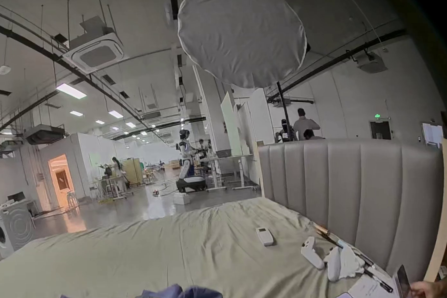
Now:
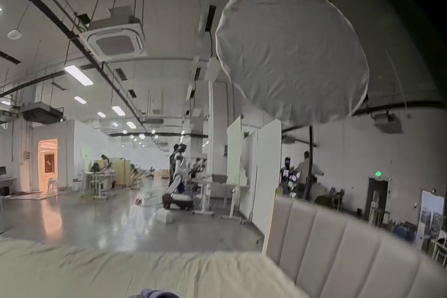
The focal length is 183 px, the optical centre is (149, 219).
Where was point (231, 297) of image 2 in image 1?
[236, 223]
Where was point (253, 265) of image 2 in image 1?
[253, 204]
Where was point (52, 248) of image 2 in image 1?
[93, 230]
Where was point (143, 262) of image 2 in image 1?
[168, 220]
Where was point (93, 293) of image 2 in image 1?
[136, 243]
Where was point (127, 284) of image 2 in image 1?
[159, 233]
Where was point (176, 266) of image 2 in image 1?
[193, 217]
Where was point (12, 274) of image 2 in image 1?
[67, 253]
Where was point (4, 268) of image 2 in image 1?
[58, 252]
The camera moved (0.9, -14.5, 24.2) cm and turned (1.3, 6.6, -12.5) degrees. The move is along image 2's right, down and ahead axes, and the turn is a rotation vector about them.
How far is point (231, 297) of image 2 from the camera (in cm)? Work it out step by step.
Match in image 1: (236, 223)
Lens distortion: too large to triangulate
Depth by eye ~ 52.5 cm
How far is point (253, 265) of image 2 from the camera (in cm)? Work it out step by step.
Match in image 1: (253, 204)
Lens distortion: too large to triangulate
Depth by eye ~ 69.6 cm
